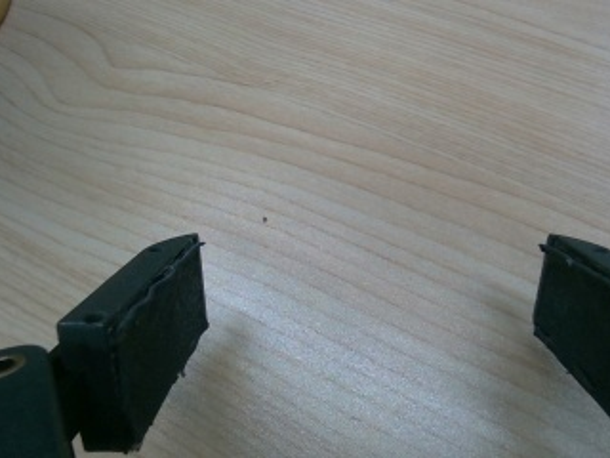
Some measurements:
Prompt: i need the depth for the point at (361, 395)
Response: Roughly 10.3 cm

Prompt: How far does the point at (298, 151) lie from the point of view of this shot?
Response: Roughly 14.3 cm

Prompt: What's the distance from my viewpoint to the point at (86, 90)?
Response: Roughly 16.6 cm

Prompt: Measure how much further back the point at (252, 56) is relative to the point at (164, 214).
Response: Roughly 3.5 cm

